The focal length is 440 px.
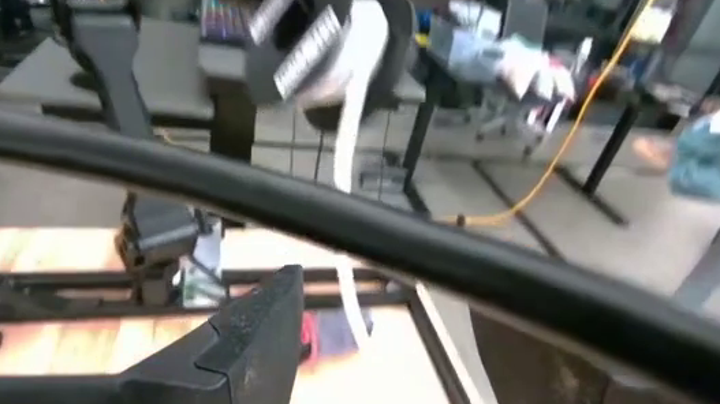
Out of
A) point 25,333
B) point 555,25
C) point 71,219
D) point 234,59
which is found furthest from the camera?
point 555,25

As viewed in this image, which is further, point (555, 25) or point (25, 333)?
point (555, 25)

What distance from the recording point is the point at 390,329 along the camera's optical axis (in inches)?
25.38

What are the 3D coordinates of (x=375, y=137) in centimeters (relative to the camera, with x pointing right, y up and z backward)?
(10.2, 44.8, -307.2)

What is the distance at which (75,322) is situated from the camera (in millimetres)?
543

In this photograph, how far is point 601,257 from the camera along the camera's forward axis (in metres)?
2.412

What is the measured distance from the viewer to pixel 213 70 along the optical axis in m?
0.791

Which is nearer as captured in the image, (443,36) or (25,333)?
(25,333)

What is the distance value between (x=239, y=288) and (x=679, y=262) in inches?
108.54

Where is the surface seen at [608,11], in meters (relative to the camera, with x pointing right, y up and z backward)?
(1.995, 1.531, -3.598)

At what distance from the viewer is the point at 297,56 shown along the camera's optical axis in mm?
168

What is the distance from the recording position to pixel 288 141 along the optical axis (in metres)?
2.862

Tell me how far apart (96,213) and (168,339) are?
1554 millimetres

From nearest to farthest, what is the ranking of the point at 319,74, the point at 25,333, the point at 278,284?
the point at 278,284 < the point at 319,74 < the point at 25,333

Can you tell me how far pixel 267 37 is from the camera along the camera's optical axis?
0.180 metres

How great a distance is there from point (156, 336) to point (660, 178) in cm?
404.0

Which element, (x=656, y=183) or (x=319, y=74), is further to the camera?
(x=656, y=183)

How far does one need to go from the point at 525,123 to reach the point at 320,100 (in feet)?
12.500

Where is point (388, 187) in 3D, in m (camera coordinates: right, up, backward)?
(0.164, 0.082, -2.567)

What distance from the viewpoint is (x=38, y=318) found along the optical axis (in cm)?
53.1

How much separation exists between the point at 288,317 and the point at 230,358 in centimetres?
2.6

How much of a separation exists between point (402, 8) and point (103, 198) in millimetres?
2108

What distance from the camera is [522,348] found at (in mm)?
80
